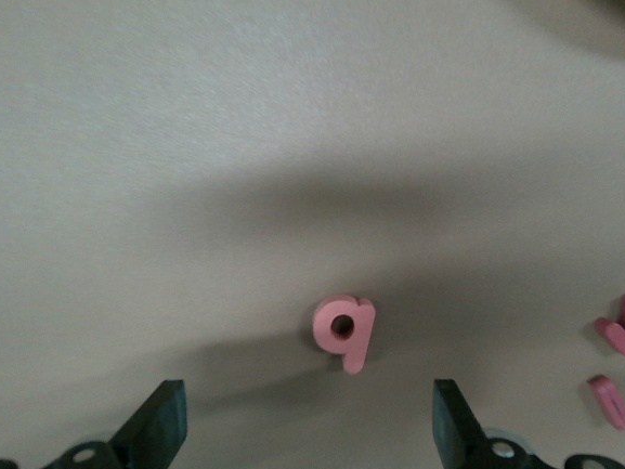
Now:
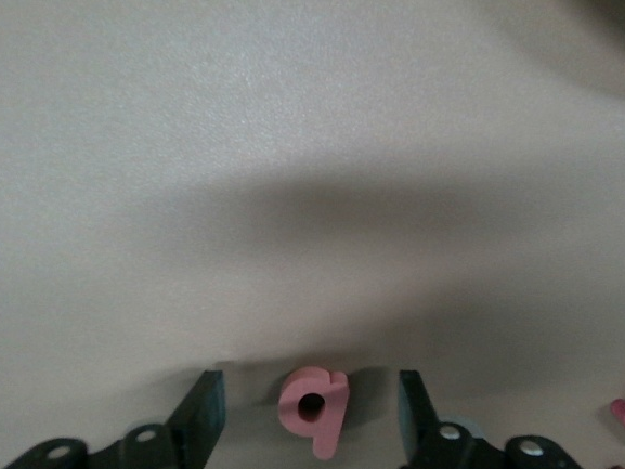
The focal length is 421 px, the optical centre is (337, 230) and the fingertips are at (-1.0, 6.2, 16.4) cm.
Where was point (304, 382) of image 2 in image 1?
[335, 305]
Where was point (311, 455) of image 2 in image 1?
[342, 370]
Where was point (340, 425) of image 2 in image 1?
[367, 342]
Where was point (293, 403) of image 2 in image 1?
[326, 324]
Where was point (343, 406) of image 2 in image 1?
[370, 326]
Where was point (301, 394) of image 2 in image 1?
[333, 316]
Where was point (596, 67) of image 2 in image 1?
[583, 27]
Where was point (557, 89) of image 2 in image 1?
[549, 46]
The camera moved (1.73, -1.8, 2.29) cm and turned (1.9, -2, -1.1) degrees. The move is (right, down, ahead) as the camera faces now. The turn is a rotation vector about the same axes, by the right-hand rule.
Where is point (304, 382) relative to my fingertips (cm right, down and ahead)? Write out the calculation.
Match in image 1: (335, 305)
Lens distortion: small
Without the rotation = (335, 305) rotated by (-1.9, 2, 1.1) degrees = (348, 320)
Parallax in y = 320 − 382 = -62 px
Pixels from centre = 320 − 230 = 90 px
Depth = (focal length × move down − pixels from centre × move ahead) / parallax = (421 × (-1.8) − 90 × 2.29) / (-62) = (-757.8 − 206.1) / (-62) = -963.9 / (-62) = 15.5 cm
Right of the camera = (x − centre x) × depth / focal length = (304 − 337) × 15.5 / 421 = -1.2 cm
Down from the camera = (y − centre y) × depth / focal length = (382 − 230) × 15.5 / 421 = 5.6 cm
Offset = (right, down, depth) − fingertips = (-1.2, 5.6, 15.5) − (-1.0, 6.2, 16.4) = (-0.2, -0.6, -0.9) cm
Between the fingers? yes
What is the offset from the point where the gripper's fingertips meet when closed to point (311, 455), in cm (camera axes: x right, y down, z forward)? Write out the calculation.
Match in image 1: (342, 370)
Lens distortion: small
Without the rotation = (342, 370) rotated by (-1.9, 2, 1.1) degrees = (354, 386)
Parallax in y = 386 − 455 = -69 px
Pixels from centre = 386 − 230 = 156 px
Depth = (focal length × move down − pixels from centre × move ahead) / parallax = (421 × (-1.8) − 156 × 2.29) / (-69) = (-757.8 − 357.24) / (-69) = -1115.04 / (-69) = 16.2 cm
Right of the camera = (x − centre x) × depth / focal length = (311 − 337) × 16.2 / 421 = -1.0 cm
Down from the camera = (y − centre y) × depth / focal length = (455 − 230) × 16.2 / 421 = 8.7 cm
Offset = (right, down, depth) − fingertips = (-1.0, 8.7, 16.2) − (-1.0, 6.2, 16.4) = (0.0, 2.5, -0.2) cm
Between the fingers? no
